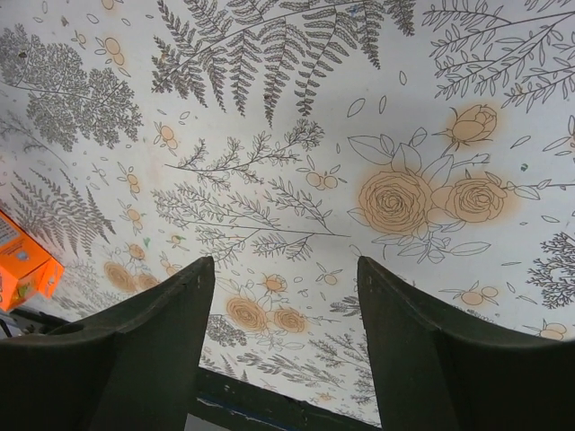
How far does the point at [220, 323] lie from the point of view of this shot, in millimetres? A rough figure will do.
~331 millimetres
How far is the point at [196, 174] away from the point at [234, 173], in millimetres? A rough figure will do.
~32 millimetres
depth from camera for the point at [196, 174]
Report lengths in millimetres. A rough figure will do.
~245 millimetres
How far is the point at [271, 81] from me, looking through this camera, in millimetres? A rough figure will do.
~189 millimetres
